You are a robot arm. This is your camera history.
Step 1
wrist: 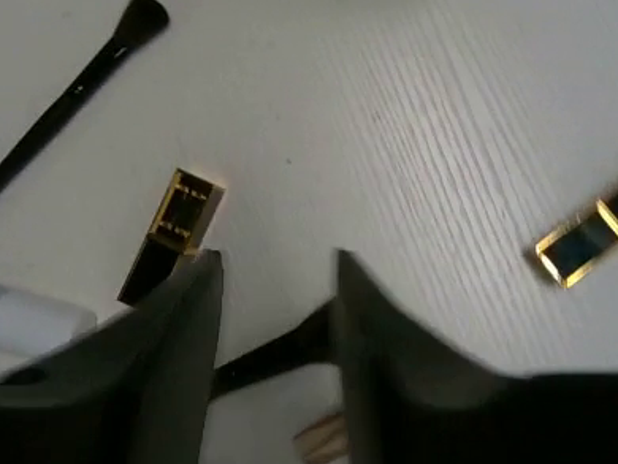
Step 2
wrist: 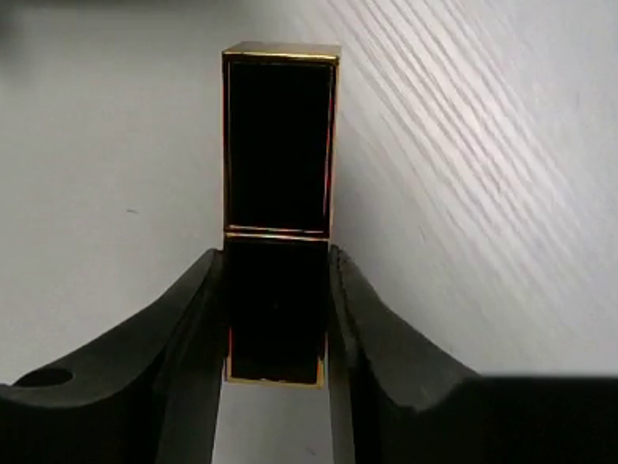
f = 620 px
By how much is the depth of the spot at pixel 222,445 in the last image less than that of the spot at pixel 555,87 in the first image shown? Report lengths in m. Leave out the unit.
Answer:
0.067
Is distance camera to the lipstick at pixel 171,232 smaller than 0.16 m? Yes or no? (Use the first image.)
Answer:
no
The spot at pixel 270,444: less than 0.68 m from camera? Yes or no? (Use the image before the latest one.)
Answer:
yes
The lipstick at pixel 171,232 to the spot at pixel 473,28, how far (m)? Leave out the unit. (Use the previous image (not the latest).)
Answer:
0.190
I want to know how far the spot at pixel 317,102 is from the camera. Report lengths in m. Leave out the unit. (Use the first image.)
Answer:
0.330
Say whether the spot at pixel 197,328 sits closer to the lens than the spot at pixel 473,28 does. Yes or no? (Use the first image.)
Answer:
yes
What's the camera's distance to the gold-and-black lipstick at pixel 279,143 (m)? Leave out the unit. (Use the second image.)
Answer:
0.122
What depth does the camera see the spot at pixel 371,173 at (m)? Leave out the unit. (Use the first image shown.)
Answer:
0.326
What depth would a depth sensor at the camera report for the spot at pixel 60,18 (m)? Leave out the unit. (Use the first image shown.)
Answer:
0.349
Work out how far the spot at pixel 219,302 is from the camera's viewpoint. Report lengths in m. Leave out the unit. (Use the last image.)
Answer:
0.124
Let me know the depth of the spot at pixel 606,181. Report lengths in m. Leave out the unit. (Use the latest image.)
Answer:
0.220
